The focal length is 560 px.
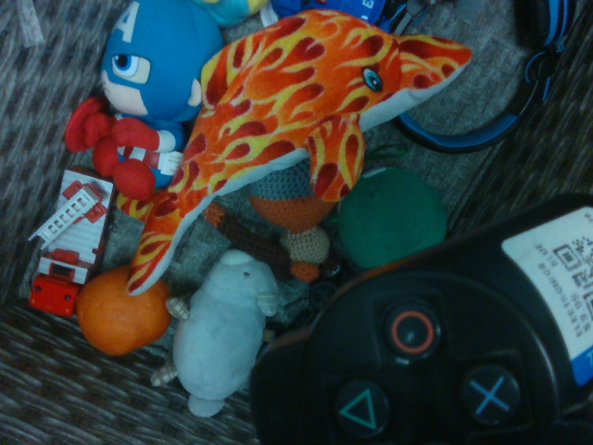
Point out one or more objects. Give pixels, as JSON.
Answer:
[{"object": "orange flame-patterned plush", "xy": [279, 112]}, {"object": "blue doll", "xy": [152, 66]}, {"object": "grey plush", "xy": [223, 324]}, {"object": "gamepad", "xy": [417, 357]}]

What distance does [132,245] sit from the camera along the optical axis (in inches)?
15.63
